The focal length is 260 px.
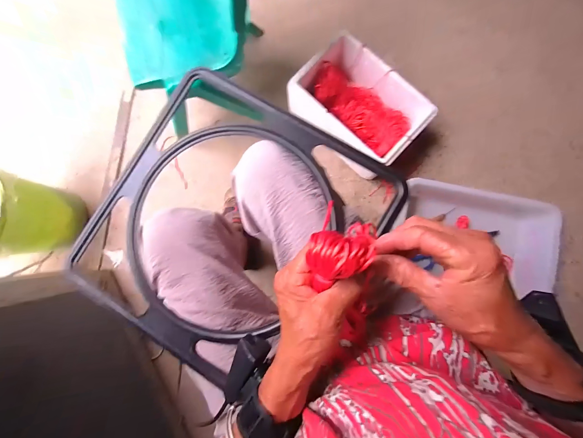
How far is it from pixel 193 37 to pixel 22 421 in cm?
96.1

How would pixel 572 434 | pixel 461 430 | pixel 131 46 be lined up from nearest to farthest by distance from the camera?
pixel 461 430
pixel 572 434
pixel 131 46

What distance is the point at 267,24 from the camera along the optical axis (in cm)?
86.2

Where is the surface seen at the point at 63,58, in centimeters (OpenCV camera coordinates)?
(-74.8, -52.6, 86.0)

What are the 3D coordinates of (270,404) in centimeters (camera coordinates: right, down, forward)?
(-1.9, 16.2, 23.0)

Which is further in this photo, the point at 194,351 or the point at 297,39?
the point at 297,39

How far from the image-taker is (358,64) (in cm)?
73.2

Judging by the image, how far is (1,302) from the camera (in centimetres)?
49.8

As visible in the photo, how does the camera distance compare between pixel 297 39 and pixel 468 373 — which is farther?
pixel 297 39

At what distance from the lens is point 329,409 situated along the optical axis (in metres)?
0.235

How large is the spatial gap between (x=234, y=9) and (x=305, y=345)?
52.0 cm

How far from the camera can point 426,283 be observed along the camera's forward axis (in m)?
0.210

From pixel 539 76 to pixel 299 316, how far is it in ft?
3.942

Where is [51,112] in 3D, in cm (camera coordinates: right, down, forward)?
(-74.8, -33.2, 81.7)

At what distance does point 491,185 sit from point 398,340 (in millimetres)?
824

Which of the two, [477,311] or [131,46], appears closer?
[477,311]

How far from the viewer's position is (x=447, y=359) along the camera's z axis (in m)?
0.292

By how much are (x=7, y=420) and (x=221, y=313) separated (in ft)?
2.224

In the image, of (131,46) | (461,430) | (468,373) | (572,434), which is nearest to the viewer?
(461,430)

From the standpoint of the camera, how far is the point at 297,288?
22.5 cm

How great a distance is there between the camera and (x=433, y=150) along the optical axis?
0.800m

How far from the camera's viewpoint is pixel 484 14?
908mm

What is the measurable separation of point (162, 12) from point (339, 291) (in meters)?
0.720
